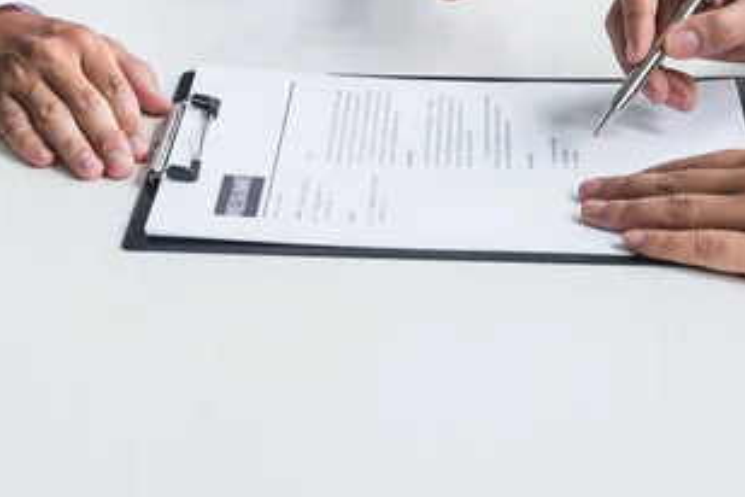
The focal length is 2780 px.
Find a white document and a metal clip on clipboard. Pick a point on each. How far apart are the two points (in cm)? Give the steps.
White document: pixel (420, 160), depth ≈ 136.4 cm
Metal clip on clipboard: pixel (172, 138), depth ≈ 139.0 cm
Difference across the image ≈ 12.4 cm
Depth difference = 139.0 - 136.4 = 2.6 cm
Total distance = √(difference across the image² + depth difference²) = √(12.4² + 2.6²) = 12.7 cm
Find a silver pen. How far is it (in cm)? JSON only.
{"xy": [683, 13], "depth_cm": 143.3}
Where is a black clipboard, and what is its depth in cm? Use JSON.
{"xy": [365, 252], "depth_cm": 129.2}
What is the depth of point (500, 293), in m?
1.26
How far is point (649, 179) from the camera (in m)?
1.32
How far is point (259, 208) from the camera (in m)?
1.32
